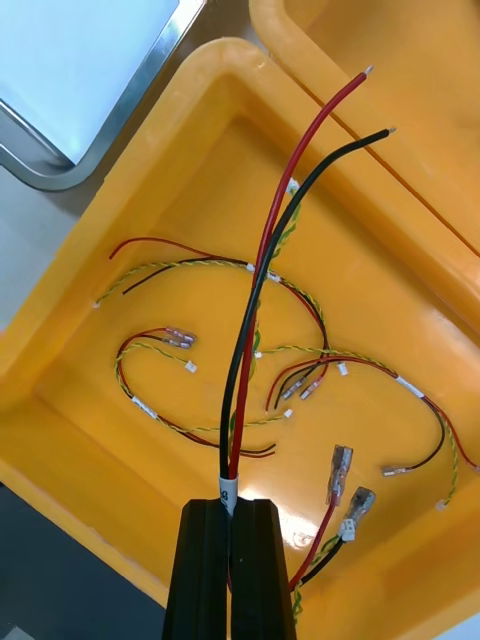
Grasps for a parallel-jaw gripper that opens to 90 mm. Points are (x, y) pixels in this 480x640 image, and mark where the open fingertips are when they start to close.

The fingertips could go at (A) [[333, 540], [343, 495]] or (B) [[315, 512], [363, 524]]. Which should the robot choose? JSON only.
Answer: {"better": "B", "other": "too_narrow"}

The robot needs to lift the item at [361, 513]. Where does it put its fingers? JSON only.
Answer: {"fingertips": [[310, 510], [366, 526]]}

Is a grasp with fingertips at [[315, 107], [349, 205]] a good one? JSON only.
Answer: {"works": false, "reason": "blocked"}

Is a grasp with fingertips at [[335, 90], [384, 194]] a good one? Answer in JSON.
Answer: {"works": true}

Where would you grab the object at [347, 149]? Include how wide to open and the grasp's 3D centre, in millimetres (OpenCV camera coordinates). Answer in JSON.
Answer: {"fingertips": [[342, 117], [365, 175]], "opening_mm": 27, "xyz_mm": [55, -78, 176]}

